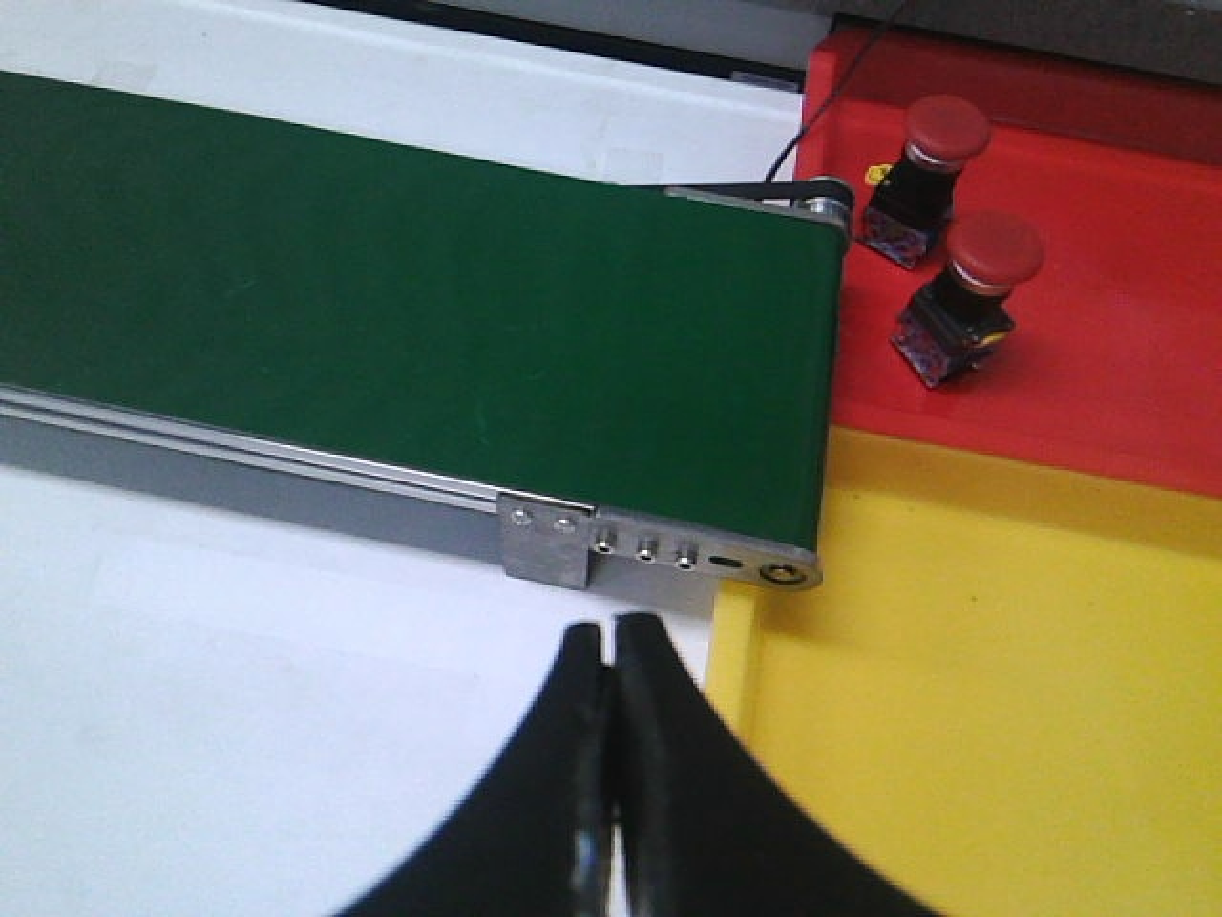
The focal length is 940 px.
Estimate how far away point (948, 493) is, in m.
0.399
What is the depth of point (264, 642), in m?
0.360
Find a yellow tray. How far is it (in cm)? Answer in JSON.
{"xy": [990, 698], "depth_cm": 36.2}
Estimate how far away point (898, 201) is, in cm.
44.6
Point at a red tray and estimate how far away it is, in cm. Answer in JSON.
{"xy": [1104, 383], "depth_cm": 44.2}
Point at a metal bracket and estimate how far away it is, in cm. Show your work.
Pixel: (545, 533)
Edges: (501, 534), (587, 547)
Apparent size = sqrt((587 - 501)^2 + (547 - 534)^2) = 87 px
Physical size ≈ 3.2 cm
Distance = focal length * physical size / apparent size = 940 * 3.2 / 87 = 34.6 cm
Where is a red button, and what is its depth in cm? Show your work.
Pixel: (948, 128)
Edges: (905, 128), (990, 128)
Apparent size = 990 - 905 = 85 px
Physical size ≈ 3.6 cm
Distance = focal length * physical size / apparent size = 940 * 3.6 / 85 = 39.8 cm
